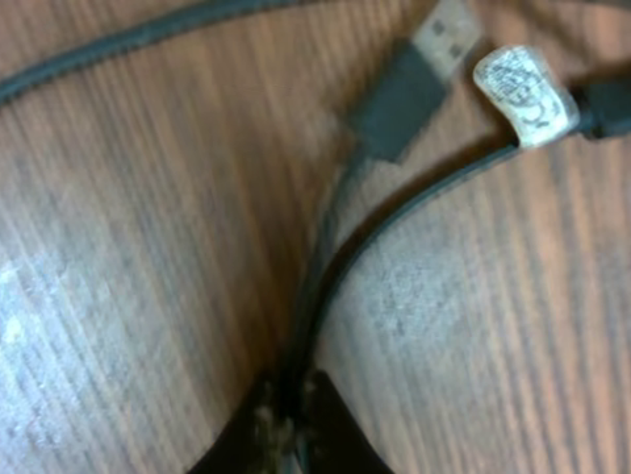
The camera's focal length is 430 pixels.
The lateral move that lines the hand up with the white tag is 4.2 centimetres to the right.
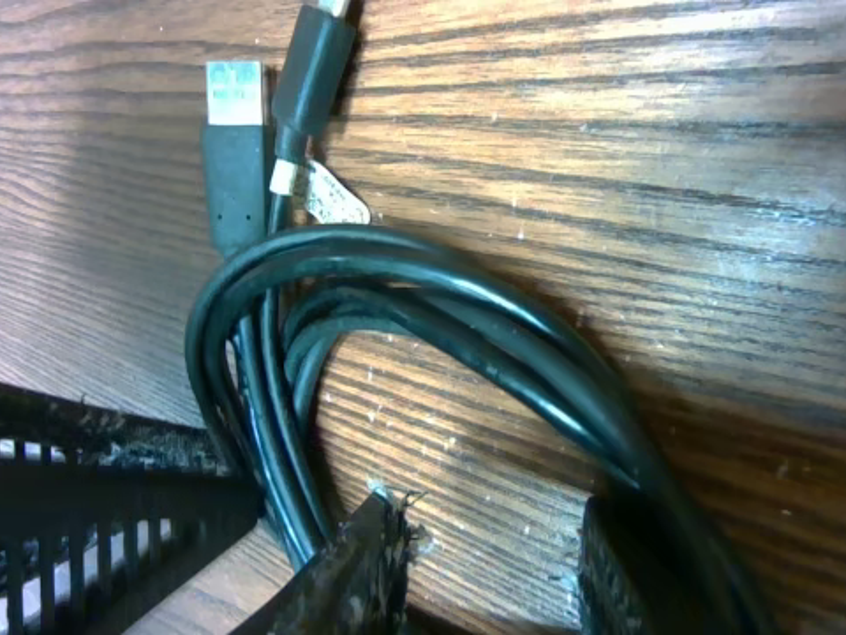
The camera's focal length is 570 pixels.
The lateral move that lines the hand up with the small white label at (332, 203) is 3.4 centimetres to the left.
